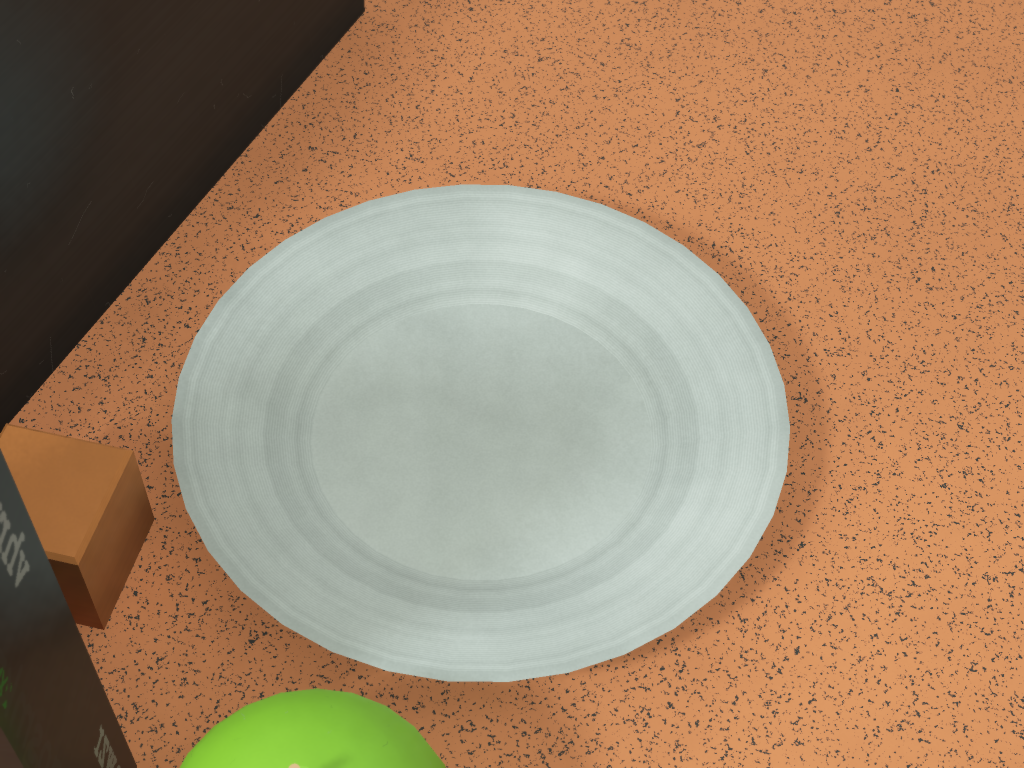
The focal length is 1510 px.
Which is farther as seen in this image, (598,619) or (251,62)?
(251,62)

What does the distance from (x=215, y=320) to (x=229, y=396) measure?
0.089 feet

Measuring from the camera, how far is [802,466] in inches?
18.29

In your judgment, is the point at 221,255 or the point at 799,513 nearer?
the point at 799,513

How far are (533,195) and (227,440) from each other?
13.5 centimetres

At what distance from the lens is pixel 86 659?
0.348 m

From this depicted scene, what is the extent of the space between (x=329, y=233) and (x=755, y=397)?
0.149 metres

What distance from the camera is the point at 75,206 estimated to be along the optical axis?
458 mm

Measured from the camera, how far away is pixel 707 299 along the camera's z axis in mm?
482

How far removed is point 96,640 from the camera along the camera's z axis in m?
0.423

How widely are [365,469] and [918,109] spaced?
259 millimetres

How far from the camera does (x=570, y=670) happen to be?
399 mm

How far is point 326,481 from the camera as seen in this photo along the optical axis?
1.485ft

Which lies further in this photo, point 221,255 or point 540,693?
point 221,255

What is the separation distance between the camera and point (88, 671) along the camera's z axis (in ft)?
1.150

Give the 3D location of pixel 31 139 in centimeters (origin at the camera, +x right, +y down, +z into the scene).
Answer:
(-13.6, -6.9, 42.6)

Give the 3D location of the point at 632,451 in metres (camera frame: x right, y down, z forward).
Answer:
(0.037, 0.021, 0.462)

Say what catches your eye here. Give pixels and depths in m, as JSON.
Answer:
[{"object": "block", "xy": [81, 513], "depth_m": 0.404}]
